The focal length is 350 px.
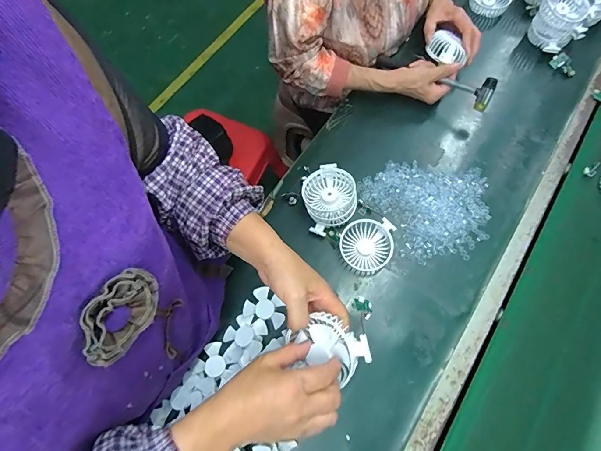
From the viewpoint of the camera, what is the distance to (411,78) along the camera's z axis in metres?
0.643

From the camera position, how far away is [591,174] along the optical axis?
63.2 cm

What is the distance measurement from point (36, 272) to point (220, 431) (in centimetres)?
21.7

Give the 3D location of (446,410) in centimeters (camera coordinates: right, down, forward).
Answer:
(22.7, 28.5, 54.1)

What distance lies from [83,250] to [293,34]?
1.675 ft

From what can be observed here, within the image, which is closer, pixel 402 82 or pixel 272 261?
pixel 272 261

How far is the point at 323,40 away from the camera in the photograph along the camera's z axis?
2.209 feet

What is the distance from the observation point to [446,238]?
603 mm

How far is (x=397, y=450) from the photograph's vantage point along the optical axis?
1.720 feet

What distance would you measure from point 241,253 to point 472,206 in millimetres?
434

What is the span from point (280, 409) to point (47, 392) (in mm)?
189

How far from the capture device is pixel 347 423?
0.546 meters

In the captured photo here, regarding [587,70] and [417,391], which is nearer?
[417,391]

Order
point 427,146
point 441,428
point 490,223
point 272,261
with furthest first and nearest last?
point 427,146
point 490,223
point 441,428
point 272,261

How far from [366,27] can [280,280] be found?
523 millimetres

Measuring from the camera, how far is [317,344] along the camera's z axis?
0.414 meters

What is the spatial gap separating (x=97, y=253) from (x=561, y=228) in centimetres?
72.7

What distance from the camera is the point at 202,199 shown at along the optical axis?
0.406 metres

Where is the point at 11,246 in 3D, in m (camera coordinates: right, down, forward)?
(-0.163, 0.011, 0.207)

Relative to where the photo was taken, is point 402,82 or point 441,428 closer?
point 441,428

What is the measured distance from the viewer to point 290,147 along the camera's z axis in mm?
1263

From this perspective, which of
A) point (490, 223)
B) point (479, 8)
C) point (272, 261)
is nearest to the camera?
point (272, 261)

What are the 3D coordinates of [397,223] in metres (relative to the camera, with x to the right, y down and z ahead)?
(0.180, -0.005, 0.625)
